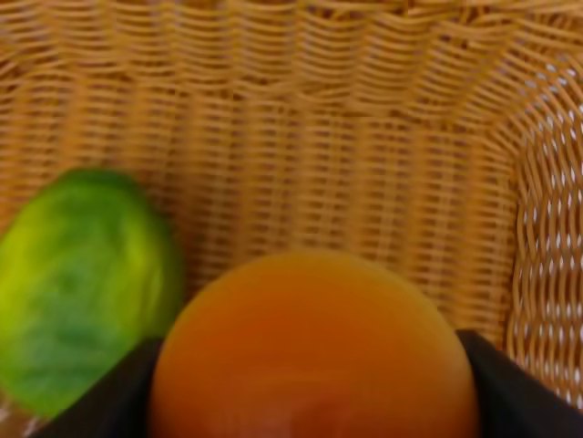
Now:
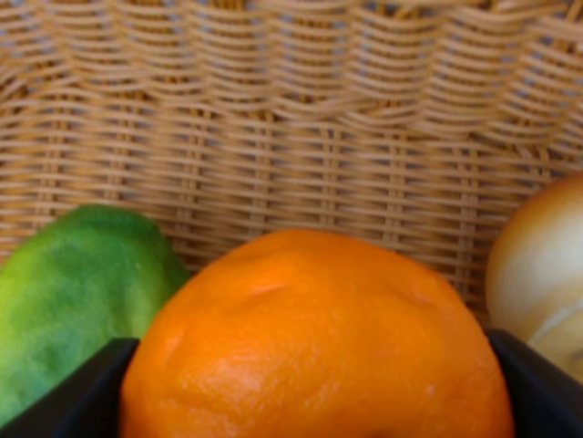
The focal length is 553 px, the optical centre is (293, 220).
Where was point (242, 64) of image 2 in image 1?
[209, 52]
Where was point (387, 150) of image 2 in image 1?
[327, 124]
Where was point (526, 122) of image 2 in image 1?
[435, 102]
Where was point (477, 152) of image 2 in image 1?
[398, 126]
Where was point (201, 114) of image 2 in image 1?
[173, 93]
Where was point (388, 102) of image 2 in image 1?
[327, 85]
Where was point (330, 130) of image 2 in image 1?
[281, 108]
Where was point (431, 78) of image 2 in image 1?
[360, 66]
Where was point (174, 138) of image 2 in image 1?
[149, 113]
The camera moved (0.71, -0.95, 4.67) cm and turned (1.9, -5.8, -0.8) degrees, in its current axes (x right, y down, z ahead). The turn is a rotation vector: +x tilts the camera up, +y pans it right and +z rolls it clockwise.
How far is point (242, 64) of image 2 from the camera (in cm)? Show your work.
In image 1: (209, 52)
Lens distortion: small
Without the rotation = (209, 52) rotated by (-1.9, 5.8, 0.8) degrees = (268, 73)
Disparity in x = 268 - 242 = 26 px
Pixels from centre = 268 - 293 = -25 px
Depth = (focal length * move right - pixels from centre * move ahead) / disparity = (553 * 0.71 - (-25) * 4.67) / 26 = (392.63 - (-116.75)) / 26 = 509.38 / 26 = 19.6 cm
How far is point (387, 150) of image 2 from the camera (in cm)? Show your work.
In image 1: (327, 124)
Lens distortion: small
Without the rotation = (327, 124) rotated by (-1.9, 5.8, 0.8) degrees = (385, 143)
Disparity in y = 143 - 150 = -7 px, too small to triangulate
Depth ~ 21.5 cm
